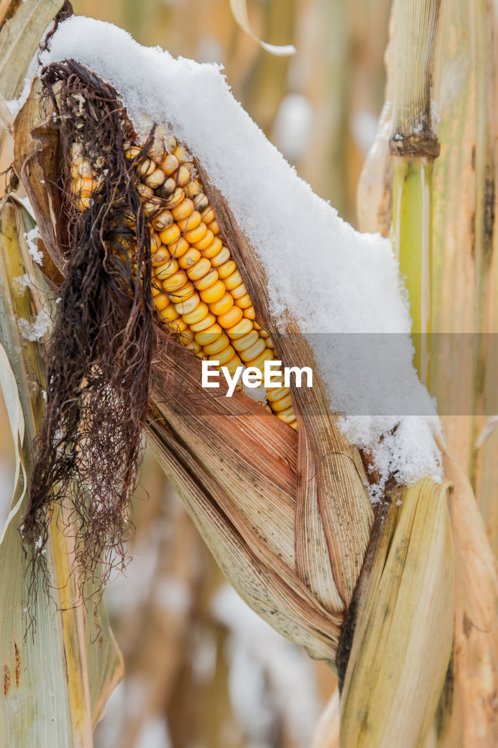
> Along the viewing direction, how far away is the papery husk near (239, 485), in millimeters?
235 millimeters, roughly.
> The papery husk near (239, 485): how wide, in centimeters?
Close to 6.4 centimeters.
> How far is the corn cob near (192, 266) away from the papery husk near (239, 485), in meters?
0.082 meters
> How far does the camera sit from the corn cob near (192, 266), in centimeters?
20.9 centimeters or so.
